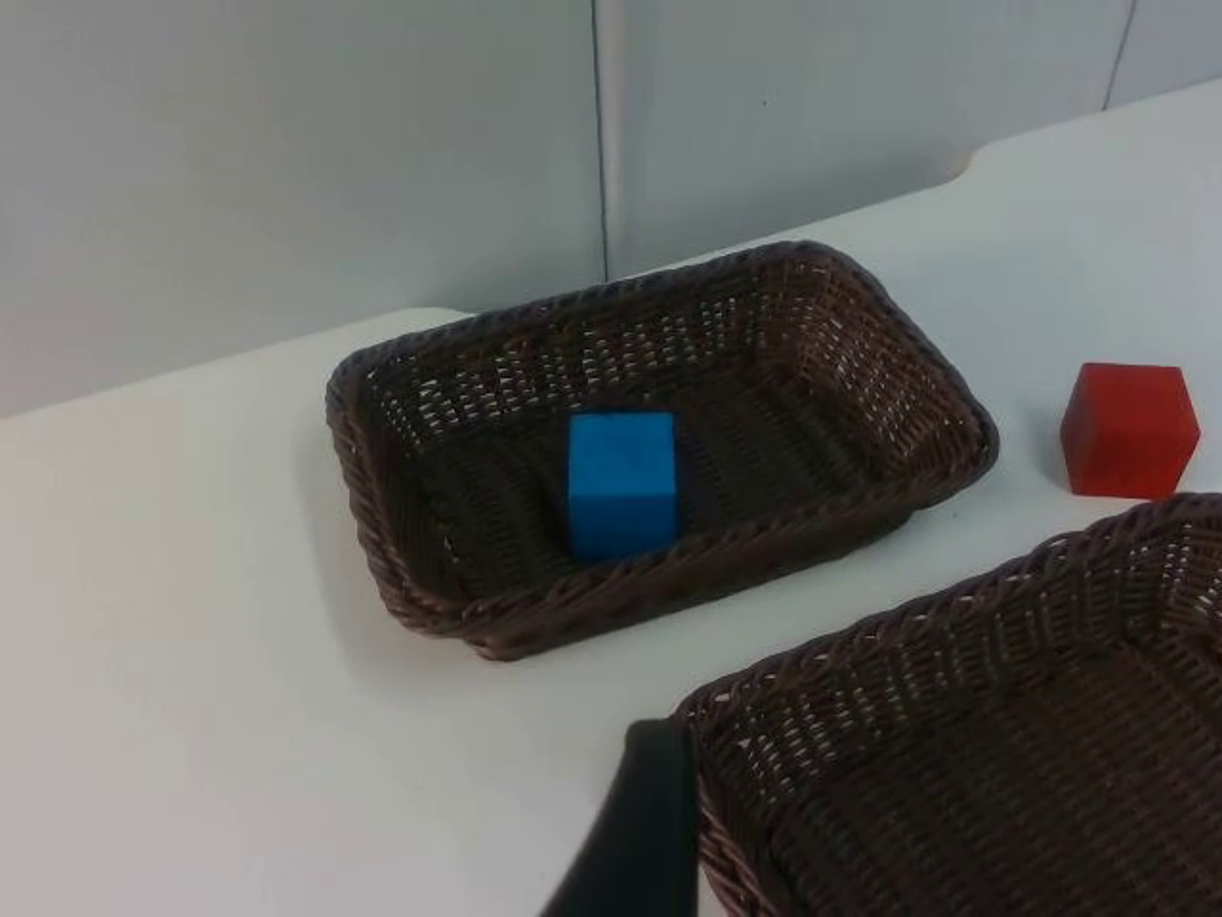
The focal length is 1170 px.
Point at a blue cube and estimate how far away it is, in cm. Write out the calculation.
Pixel: (621, 484)
Endpoints: (566, 488), (678, 488)
Size in pixels = 678 - 566 = 112 px
Physical size ≈ 5.1 cm
Depth = focal length · physical size / size in pixels = 1170 · 5.1 / 112 = 53.3 cm
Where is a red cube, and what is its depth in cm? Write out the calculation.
Pixel: (1127, 430)
Endpoints: (1125, 497), (1132, 365)
Size in pixels = √((1132 - 1125)² + (497 - 365)²) = 132 px
Physical size ≈ 6.7 cm
Depth = focal length · physical size / size in pixels = 1170 · 6.7 / 132 = 59.4 cm
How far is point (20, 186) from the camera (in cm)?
58.6
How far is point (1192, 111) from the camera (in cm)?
86.8
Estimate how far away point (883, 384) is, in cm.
60.6
